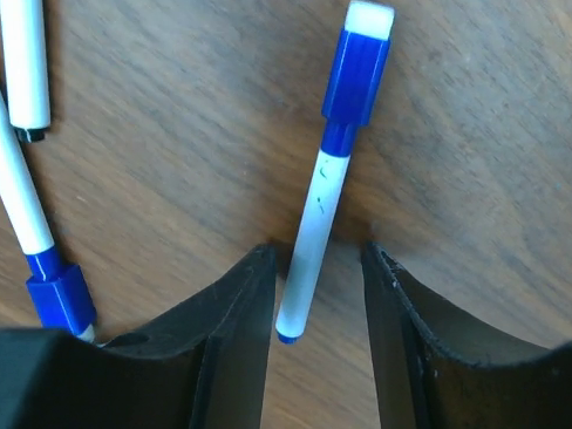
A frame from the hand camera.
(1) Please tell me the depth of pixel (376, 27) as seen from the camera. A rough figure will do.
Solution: Somewhere near 4 in.
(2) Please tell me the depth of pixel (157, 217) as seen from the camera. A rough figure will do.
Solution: Somewhere near 6 in.
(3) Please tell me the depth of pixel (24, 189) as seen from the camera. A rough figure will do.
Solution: Somewhere near 6 in.
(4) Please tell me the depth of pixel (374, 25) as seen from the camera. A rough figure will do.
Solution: Somewhere near 4 in.
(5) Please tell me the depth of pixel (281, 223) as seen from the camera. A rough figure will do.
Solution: Somewhere near 6 in.
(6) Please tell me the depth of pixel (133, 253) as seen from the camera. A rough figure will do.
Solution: Somewhere near 6 in.
